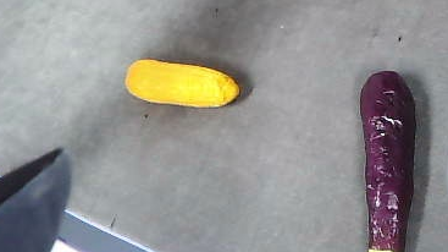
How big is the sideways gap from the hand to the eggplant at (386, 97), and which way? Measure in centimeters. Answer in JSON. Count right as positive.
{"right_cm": 9.6}
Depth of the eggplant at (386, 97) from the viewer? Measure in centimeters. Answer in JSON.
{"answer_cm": 43.8}
